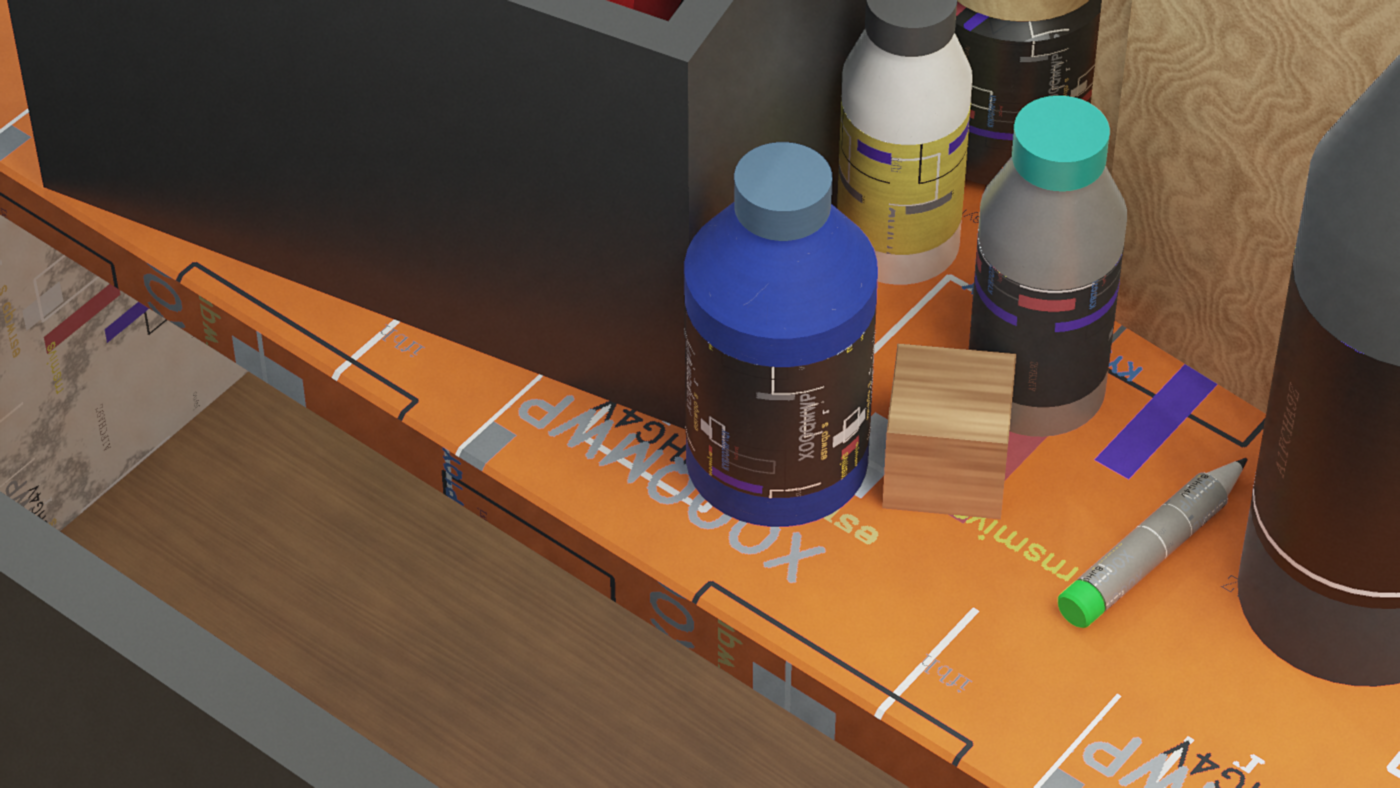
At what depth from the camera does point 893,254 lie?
4.110 ft

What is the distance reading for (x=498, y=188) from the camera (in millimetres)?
1176

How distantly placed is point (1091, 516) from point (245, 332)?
0.30m

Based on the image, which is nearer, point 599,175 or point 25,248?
point 599,175

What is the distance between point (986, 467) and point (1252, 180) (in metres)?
0.13

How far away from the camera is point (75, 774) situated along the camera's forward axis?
1042mm

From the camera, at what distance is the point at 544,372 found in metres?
1.23

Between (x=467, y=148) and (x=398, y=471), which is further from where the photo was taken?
(x=398, y=471)

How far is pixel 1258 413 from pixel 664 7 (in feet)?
0.91

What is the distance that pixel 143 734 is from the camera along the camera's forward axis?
39.01 inches

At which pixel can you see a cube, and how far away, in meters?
(948, 431), 1.167 meters

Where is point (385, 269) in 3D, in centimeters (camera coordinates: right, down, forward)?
(-10.8, -4.3, 123.5)

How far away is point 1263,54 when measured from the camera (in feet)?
3.67

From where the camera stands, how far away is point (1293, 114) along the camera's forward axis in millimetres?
1127

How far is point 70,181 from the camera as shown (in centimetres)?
128.6

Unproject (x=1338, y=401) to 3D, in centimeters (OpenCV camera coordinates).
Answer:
(18.7, 0.2, 105.9)

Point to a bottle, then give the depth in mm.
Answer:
(1051, 265), 1155 mm

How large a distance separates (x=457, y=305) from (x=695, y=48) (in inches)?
6.86

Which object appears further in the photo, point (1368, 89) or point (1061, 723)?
point (1061, 723)
